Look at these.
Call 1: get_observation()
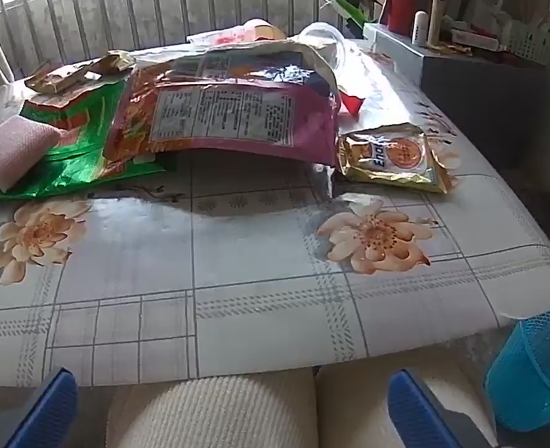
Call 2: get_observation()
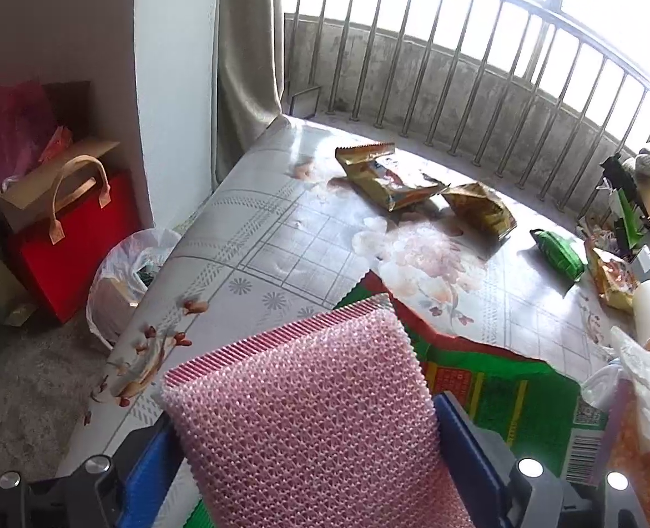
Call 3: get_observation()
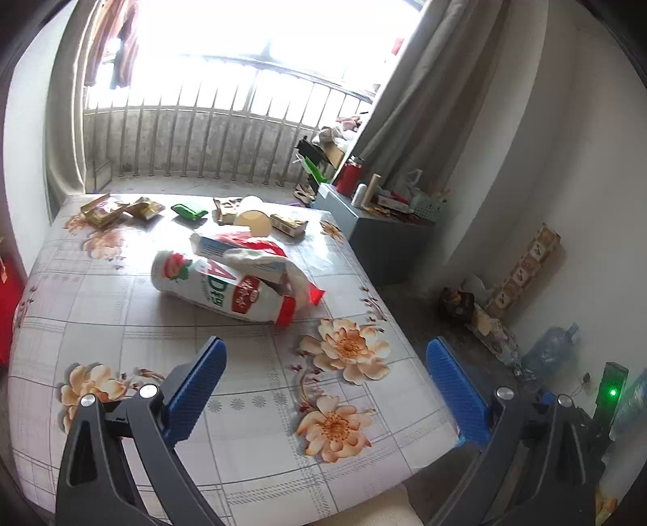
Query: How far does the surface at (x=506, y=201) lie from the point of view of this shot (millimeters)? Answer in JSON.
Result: {"result_mm": 1145}
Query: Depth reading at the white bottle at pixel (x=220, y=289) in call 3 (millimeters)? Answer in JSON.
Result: {"result_mm": 279}
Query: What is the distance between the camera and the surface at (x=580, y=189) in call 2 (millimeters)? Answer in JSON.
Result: {"result_mm": 1576}
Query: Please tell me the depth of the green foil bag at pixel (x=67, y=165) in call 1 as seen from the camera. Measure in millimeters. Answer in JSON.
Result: {"result_mm": 350}
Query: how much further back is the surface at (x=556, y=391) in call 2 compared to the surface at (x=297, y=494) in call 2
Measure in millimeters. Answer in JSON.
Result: {"result_mm": 77}
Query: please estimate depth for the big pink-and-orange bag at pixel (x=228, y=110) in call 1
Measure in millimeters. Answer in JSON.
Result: {"result_mm": 319}
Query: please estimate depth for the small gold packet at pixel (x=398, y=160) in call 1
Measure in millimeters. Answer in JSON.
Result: {"result_mm": 351}
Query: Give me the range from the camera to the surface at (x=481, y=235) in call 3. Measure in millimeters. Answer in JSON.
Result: {"result_mm": 1254}
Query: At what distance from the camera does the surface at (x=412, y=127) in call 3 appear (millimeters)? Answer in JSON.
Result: {"result_mm": 1071}
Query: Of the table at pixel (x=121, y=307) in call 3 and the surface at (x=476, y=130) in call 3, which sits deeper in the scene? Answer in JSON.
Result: {"result": "surface at (x=476, y=130) in call 3"}
